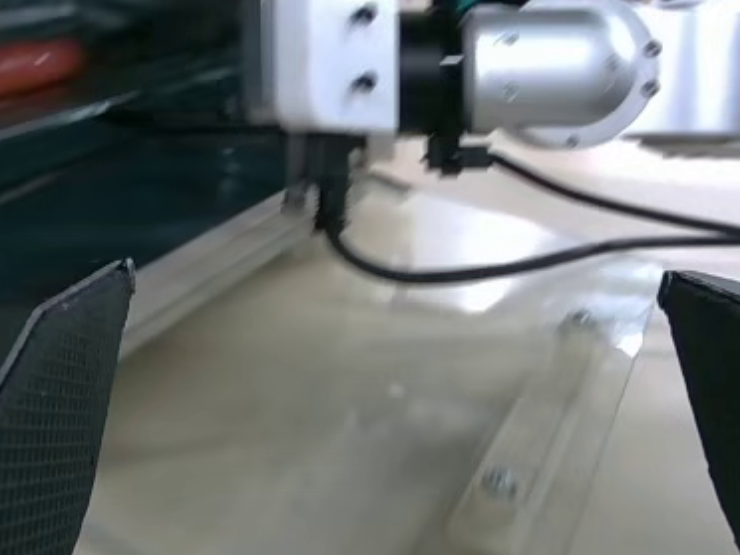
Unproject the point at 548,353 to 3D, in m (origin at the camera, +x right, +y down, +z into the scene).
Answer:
(0.076, 0.032, 0.342)

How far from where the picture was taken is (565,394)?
31.7 cm

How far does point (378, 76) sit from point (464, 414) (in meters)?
0.131

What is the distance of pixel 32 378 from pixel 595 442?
25.5 centimetres

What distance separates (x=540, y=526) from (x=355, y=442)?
0.068 metres

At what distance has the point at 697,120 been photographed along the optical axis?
27.5 centimetres

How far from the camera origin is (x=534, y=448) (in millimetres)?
287

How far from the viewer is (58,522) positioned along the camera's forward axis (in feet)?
0.248

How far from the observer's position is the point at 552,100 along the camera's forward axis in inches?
10.23

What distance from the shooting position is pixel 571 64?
0.255m

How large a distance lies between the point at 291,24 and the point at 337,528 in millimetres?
156

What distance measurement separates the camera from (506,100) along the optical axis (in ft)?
0.850

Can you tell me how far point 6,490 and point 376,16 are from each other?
211 mm

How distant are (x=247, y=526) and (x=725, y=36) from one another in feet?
0.748

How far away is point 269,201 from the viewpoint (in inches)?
13.15

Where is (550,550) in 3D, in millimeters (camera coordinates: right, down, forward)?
(56, 85, 249)

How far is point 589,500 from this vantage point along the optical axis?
26.8 cm

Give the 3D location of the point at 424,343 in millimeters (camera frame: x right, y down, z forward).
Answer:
(23, 28, 338)
